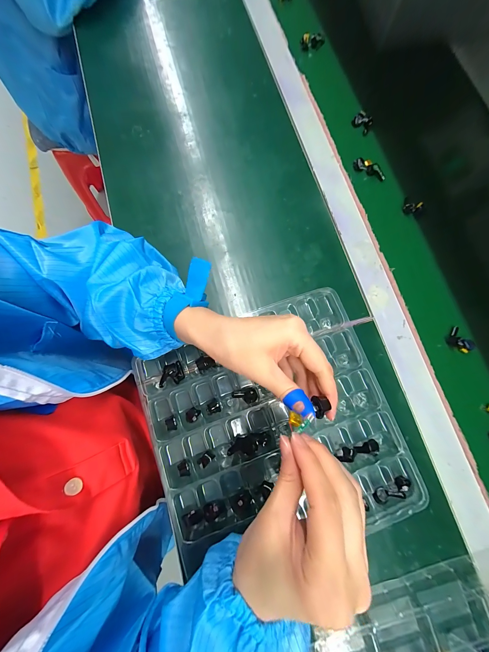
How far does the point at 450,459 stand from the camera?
283mm

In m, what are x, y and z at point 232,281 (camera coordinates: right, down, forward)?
(-0.016, -0.059, 0.324)

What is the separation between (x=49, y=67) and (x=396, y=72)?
698mm

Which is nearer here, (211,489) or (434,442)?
(211,489)

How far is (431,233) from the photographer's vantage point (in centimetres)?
82.9

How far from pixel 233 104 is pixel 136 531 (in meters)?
0.574

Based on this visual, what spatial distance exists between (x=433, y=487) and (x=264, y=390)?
0.702 feet

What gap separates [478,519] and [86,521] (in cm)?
39.8

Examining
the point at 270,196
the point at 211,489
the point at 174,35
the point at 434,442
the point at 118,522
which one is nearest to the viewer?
the point at 118,522

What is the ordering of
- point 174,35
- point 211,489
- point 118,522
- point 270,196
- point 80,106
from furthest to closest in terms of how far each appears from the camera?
point 80,106 → point 174,35 → point 270,196 → point 211,489 → point 118,522

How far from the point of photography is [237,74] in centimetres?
39.1

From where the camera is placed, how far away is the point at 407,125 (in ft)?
1.908

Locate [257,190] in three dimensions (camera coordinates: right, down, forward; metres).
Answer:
(0.019, -0.195, 0.350)

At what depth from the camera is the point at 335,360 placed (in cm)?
28.9

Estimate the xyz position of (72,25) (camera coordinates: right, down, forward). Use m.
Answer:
(-0.286, -0.499, 0.404)

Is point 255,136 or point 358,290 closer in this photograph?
point 358,290

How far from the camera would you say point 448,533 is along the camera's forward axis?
0.264 m

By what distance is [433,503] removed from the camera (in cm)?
26.8

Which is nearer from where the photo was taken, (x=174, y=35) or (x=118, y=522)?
(x=118, y=522)

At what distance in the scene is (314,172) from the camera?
361 mm

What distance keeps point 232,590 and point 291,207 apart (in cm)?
39.8

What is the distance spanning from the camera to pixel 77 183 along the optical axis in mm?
850

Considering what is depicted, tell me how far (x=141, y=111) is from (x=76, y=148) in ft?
1.480
